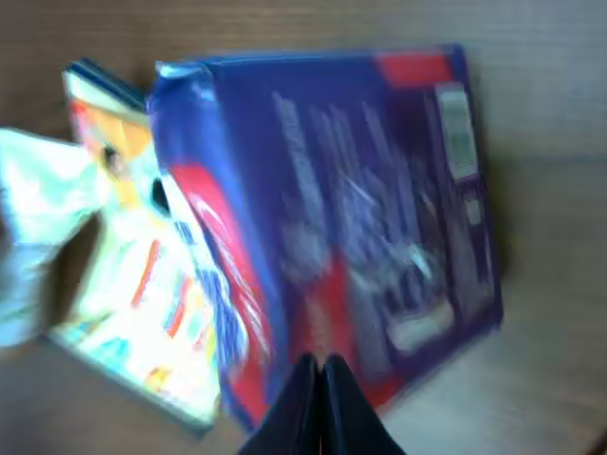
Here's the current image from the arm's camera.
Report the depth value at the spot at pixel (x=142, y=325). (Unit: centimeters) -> Maybe 26.9 cm.
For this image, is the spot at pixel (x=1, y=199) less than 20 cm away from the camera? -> nope
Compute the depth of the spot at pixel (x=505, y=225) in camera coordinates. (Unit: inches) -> Roughly 7.5 in.
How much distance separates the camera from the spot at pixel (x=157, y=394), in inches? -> That's 11.3 in.
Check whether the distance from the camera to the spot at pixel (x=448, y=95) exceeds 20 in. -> nope
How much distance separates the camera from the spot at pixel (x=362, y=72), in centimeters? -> I'd say 13.7 cm.
